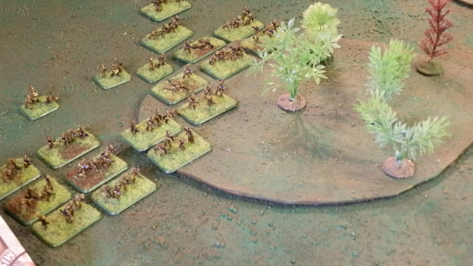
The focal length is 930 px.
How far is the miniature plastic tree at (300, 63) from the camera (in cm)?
83.6
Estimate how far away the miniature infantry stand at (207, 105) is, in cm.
84.3
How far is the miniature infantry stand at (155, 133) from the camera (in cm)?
81.5
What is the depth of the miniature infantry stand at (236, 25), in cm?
96.5
